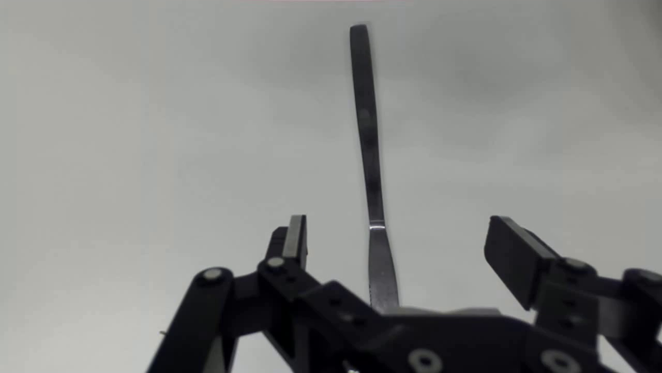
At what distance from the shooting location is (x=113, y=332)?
0.256m

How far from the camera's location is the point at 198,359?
0.077 m

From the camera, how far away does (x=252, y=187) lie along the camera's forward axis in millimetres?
221

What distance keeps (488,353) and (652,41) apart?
196 mm

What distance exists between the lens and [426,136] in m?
0.200

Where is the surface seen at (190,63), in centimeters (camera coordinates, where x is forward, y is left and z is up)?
(21.5, 8.2, 7.4)

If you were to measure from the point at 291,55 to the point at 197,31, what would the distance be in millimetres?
59

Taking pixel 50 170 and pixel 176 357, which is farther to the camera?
pixel 50 170

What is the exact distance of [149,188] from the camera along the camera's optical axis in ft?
0.764

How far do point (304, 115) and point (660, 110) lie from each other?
0.186 meters

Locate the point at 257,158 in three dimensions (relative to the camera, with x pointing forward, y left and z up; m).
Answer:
(0.218, 0.042, 0.017)

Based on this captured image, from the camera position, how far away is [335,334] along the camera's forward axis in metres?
0.082

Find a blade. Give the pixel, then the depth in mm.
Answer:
(382, 270), 215 mm

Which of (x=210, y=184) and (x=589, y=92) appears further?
(x=210, y=184)

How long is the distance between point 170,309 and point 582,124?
27.6cm

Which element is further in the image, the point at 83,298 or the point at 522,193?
the point at 83,298

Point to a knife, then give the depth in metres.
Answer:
[370,140], 0.204 metres

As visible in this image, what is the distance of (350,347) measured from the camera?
3.04 inches

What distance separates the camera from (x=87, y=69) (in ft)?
0.744
